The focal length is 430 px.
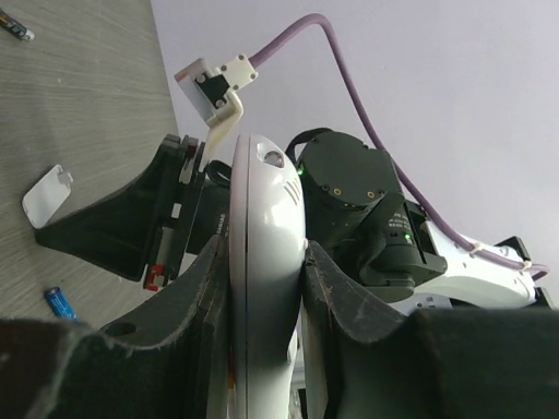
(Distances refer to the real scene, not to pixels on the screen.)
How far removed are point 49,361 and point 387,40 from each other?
0.81 m

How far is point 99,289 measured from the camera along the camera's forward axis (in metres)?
0.39

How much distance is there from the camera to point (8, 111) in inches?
11.59

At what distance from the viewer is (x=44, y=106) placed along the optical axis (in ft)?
1.12

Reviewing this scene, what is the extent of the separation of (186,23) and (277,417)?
2.454 feet

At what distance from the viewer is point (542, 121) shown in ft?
2.56

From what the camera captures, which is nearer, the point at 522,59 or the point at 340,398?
the point at 340,398

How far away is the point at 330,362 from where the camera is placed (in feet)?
0.22

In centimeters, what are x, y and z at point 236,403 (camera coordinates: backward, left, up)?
(-11.3, 1.1, -5.0)

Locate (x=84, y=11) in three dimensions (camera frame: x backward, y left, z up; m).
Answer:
(-0.443, 0.207, 0.211)

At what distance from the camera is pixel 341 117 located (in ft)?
2.54

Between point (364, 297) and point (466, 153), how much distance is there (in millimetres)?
785

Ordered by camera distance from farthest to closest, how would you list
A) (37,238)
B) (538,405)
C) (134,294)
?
(134,294), (37,238), (538,405)

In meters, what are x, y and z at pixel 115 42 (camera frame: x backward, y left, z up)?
(-0.518, 0.203, 0.207)

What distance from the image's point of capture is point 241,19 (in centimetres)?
73.8

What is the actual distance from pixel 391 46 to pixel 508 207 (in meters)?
0.38

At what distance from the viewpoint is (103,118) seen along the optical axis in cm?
44.7

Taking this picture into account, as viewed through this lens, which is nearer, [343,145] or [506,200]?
[343,145]

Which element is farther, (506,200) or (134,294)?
(506,200)

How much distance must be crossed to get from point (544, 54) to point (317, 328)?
87.1cm

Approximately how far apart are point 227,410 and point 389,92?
2.422ft

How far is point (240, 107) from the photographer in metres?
0.28

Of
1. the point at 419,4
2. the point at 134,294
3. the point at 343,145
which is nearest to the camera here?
the point at 343,145
